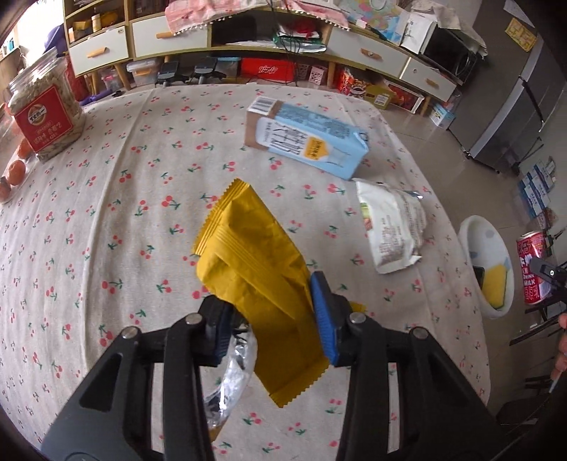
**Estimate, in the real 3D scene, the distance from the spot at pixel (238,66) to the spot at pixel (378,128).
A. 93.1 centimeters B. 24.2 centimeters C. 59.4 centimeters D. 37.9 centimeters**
A

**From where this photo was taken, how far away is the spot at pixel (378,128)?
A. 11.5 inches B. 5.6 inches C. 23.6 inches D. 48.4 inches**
A

